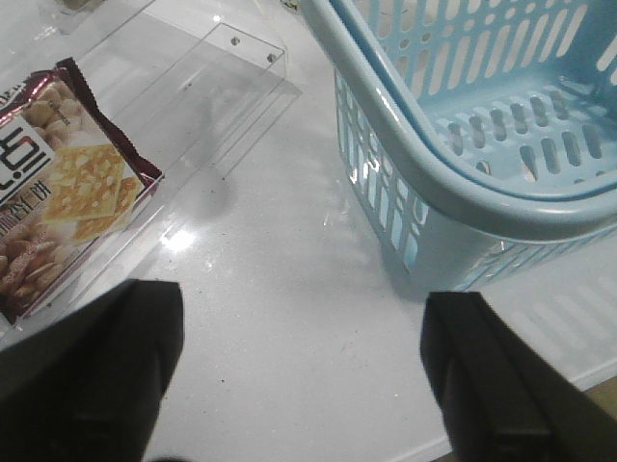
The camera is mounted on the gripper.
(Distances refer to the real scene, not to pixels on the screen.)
How far is point (498, 244) to point (503, 99)? 248 mm
How far away does point (557, 434) sit from the point where this was shot? 67 mm
Estimate depth: point (181, 221). 393 mm
Is the gap between the camera and point (314, 227) smaller than 800 mm? yep
How far into the scene is point (169, 253), counting from the camera? 377 mm
How far off is point (248, 86) from whoever took this picture? 475 mm
How far off is point (498, 244) from whoever took this picture? 251 mm
Give me the range from the camera to point (503, 99). 450 mm
